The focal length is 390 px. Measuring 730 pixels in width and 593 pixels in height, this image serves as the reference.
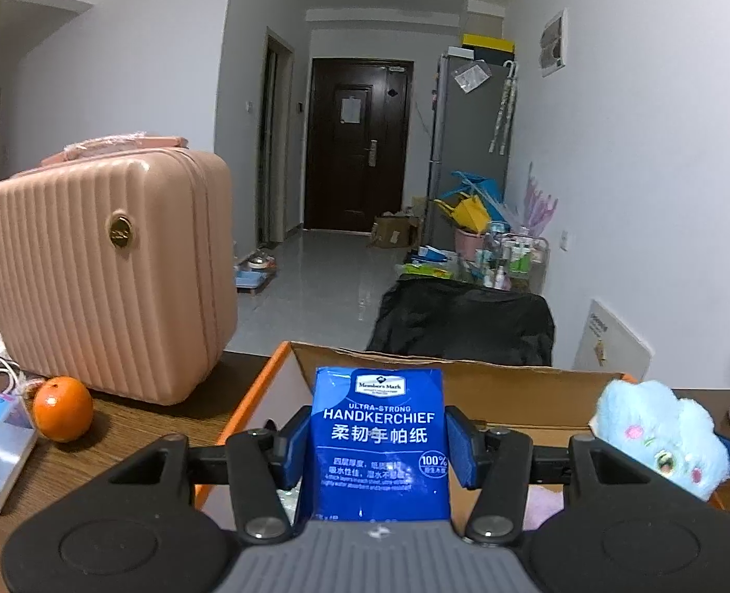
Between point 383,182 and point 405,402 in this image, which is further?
point 383,182

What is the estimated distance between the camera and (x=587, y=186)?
134.9cm

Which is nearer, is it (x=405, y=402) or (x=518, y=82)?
(x=405, y=402)

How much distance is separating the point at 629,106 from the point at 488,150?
1662 millimetres

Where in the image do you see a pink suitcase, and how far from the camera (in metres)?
[107,278], 0.276 metres

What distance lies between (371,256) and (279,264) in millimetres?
900

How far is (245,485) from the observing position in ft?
0.239

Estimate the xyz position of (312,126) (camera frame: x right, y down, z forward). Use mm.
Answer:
(-628, -2007, 4262)

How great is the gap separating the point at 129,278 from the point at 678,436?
0.384 m

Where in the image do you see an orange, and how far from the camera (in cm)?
(62, 409), 25.4 cm

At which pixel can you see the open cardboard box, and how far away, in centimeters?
(513, 381), 32.7 centimeters

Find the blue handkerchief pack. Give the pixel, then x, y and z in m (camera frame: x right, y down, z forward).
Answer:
(380, 441), at (0.005, 0.050, 0.129)

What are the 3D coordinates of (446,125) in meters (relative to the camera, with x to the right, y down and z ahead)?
(0.573, -1.233, 2.551)

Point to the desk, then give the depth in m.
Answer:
[139,423], 0.311 m

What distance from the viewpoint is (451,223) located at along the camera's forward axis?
8.765 ft

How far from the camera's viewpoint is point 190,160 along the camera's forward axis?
302 millimetres

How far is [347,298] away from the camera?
8.831ft

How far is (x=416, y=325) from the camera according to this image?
109.0cm

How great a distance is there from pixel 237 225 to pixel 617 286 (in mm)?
2652

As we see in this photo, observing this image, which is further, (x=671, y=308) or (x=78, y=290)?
(x=671, y=308)

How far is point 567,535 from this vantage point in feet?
0.163

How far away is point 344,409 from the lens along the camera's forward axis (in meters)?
0.139
